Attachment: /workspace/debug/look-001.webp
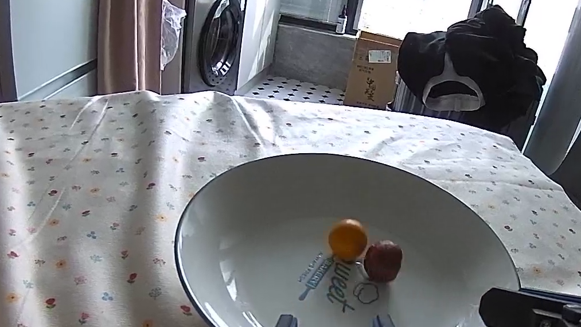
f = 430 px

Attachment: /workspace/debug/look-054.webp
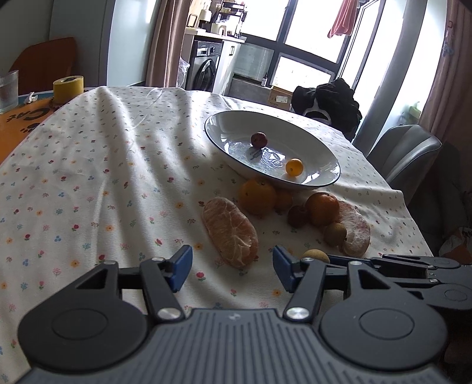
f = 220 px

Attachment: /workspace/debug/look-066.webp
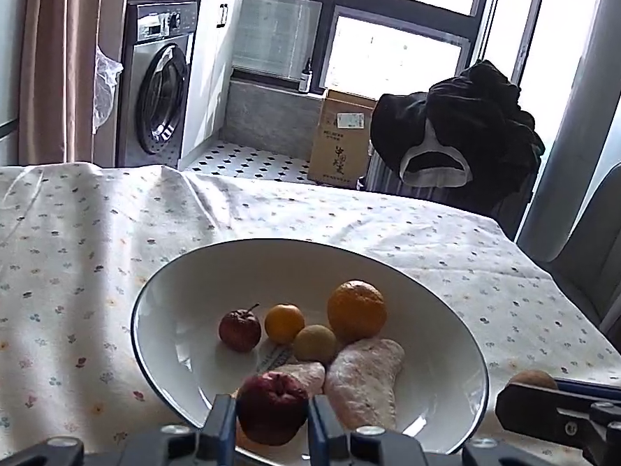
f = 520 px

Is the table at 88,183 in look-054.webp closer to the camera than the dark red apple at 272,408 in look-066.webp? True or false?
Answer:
False
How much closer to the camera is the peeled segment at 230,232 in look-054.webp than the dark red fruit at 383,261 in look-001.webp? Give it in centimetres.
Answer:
7.0
